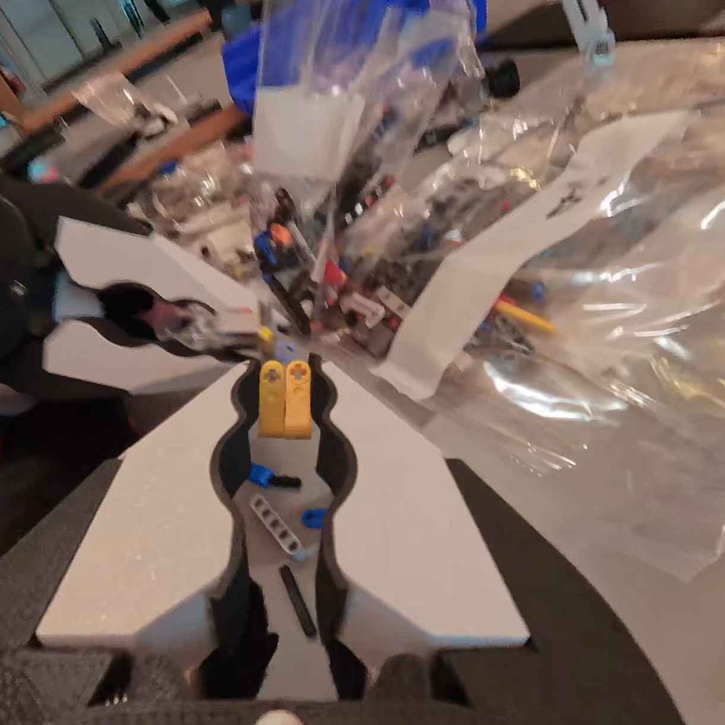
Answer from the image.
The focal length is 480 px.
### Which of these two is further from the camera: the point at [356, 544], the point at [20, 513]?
The point at [20, 513]

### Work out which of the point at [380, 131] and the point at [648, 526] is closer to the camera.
The point at [648, 526]

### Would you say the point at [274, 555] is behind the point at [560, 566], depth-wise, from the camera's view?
Yes

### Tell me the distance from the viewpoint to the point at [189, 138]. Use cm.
74.4 cm

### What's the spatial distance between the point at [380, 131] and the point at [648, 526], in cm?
23.8 cm

